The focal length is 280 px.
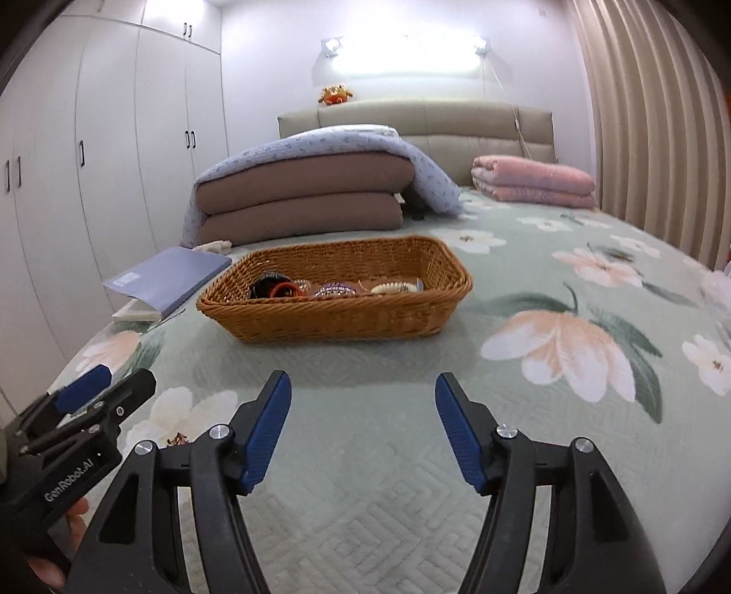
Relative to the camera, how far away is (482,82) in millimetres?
1399

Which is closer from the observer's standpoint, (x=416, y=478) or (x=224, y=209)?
(x=416, y=478)

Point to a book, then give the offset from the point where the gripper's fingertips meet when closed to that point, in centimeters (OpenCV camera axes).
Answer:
(167,277), offset (-39.3, -9.0, 32.9)

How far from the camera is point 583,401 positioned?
173mm

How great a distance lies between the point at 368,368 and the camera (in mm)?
253

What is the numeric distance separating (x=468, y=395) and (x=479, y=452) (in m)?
0.152

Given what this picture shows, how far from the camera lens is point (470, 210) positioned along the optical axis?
0.904 meters

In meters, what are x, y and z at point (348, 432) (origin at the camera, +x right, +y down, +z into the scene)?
(-0.012, 0.094, 0.191)

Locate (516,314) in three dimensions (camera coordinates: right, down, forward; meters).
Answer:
(0.183, 0.012, 0.302)

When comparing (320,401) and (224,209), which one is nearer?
(320,401)

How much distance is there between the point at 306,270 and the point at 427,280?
0.177m

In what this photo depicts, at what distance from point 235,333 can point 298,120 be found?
5.812ft

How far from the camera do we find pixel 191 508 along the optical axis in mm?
127

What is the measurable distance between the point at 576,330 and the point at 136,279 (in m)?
0.710

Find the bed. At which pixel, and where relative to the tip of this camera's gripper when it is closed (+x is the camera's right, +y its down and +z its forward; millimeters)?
(366, 457), offset (0, 67, 40)

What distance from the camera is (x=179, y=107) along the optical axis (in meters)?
1.144

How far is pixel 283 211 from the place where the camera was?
70.8 cm

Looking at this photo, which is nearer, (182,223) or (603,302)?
(603,302)

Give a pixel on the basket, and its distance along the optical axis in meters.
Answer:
[338, 320], 0.268 meters

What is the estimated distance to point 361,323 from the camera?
0.889 feet
